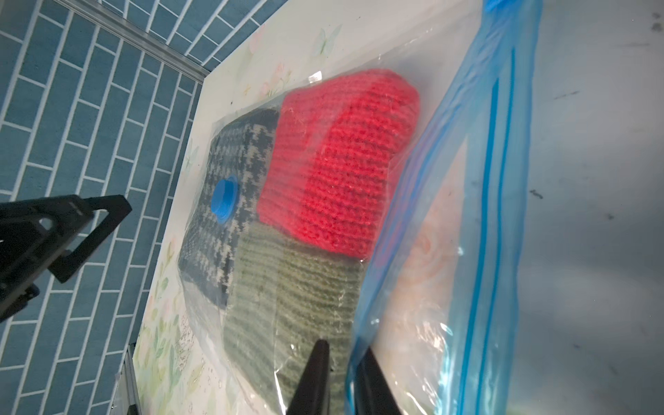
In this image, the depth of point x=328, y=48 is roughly 10 inches.
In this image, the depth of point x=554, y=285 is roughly 4 inches.
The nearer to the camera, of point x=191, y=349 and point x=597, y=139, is point x=597, y=139.
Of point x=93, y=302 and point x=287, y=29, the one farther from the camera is point x=93, y=302.
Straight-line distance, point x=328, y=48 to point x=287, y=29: 5 inches.
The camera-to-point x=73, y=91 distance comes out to 19 inches.
